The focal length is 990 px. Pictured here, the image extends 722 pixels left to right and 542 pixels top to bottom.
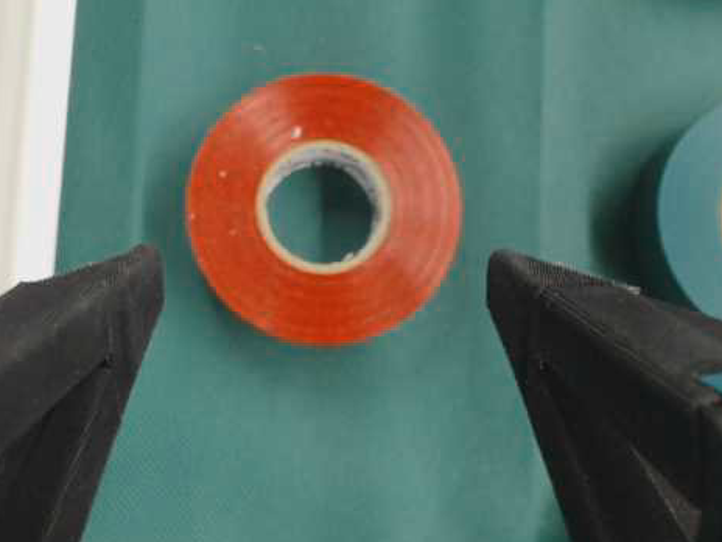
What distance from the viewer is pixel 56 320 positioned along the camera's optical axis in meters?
0.122

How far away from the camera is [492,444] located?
0.282 meters

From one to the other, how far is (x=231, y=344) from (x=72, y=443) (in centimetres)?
14.2

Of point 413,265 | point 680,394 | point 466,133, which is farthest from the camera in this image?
point 466,133

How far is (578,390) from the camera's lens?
12.6 centimetres

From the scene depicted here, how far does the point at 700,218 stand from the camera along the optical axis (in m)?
0.281

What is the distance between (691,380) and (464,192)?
7.67 inches

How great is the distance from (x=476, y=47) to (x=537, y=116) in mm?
27

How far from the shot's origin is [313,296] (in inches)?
10.37

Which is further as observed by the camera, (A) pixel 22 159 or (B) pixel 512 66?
(B) pixel 512 66

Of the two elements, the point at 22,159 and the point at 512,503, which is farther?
the point at 512,503

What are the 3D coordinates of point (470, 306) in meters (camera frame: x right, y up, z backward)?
(0.031, -0.010, -0.287)

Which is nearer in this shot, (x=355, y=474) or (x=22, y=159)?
(x=22, y=159)

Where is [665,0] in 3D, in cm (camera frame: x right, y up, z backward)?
(9.4, 8.3, -30.8)

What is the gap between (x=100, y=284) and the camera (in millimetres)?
137

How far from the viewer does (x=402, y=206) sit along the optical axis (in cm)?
27.0

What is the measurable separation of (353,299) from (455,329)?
0.119 ft

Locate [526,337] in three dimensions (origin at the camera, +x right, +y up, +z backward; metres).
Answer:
(0.024, -0.010, -0.149)

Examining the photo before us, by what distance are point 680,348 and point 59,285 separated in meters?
0.081

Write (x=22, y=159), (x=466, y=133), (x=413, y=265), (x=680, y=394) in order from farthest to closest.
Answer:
(x=466, y=133)
(x=413, y=265)
(x=22, y=159)
(x=680, y=394)

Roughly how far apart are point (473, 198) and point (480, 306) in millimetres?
31

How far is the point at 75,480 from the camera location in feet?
0.435

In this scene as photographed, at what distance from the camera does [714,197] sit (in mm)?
283
